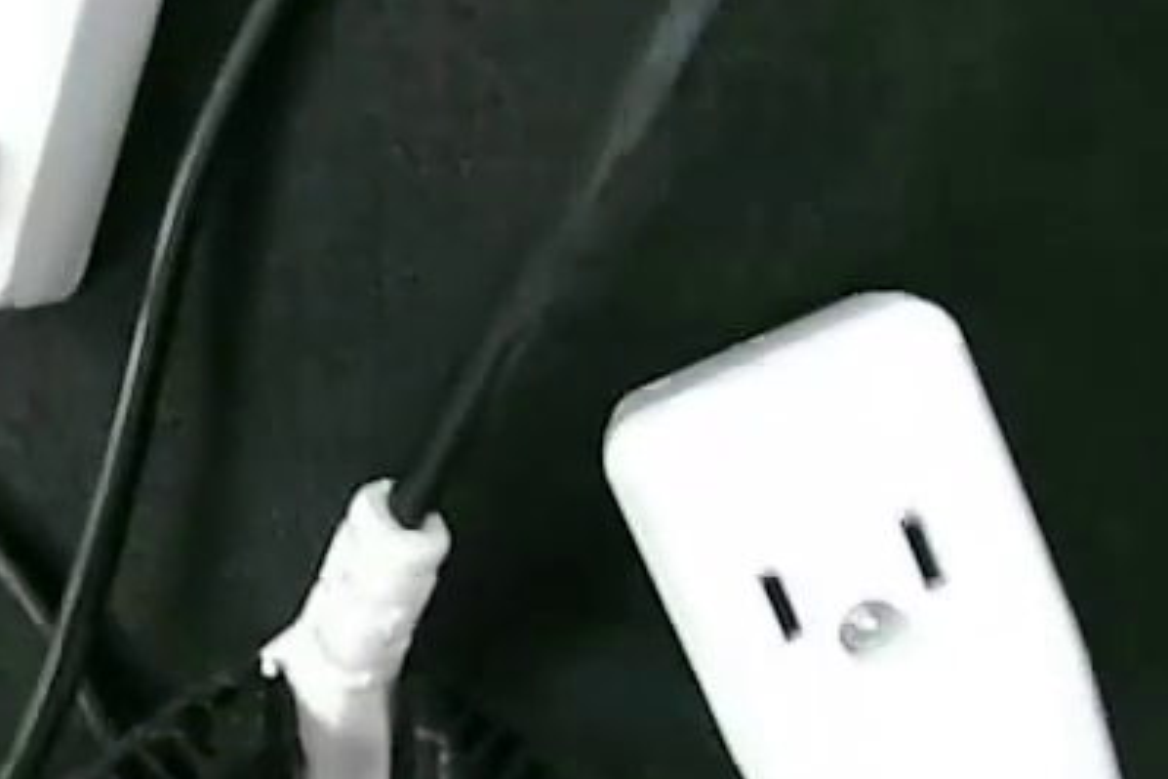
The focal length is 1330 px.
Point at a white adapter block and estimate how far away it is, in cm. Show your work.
Position in the image: (818, 484)
Opposite edges: (711, 710), (1048, 566)
Apparent span = sqrt((1048 - 711)^2 + (710 - 566)^2) = 366 px
Physical span ≈ 3.0 cm
Distance from the camera = focal length * physical span / apparent span = 1330 * 3.0 / 366 = 10.9 cm
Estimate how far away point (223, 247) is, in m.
0.130
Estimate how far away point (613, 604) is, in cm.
13.2
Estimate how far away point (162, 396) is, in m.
0.135
